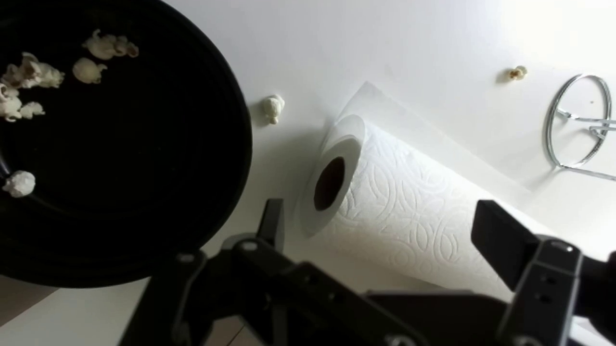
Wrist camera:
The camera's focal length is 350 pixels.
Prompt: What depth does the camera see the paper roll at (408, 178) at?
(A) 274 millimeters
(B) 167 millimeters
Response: (A) 274 millimeters

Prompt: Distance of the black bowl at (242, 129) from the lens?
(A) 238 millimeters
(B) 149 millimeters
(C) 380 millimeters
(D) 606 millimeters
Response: (A) 238 millimeters

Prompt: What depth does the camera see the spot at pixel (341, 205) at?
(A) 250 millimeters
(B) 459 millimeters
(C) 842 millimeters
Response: (A) 250 millimeters

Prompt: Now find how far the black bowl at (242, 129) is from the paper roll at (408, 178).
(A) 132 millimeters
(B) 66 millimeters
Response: (A) 132 millimeters

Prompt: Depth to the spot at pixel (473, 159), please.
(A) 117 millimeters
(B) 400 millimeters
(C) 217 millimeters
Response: (B) 400 millimeters

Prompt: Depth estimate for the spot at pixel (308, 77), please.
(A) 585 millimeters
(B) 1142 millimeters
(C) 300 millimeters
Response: (C) 300 millimeters

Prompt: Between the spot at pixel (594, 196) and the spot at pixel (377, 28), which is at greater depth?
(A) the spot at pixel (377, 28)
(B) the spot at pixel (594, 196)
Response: (B) the spot at pixel (594, 196)

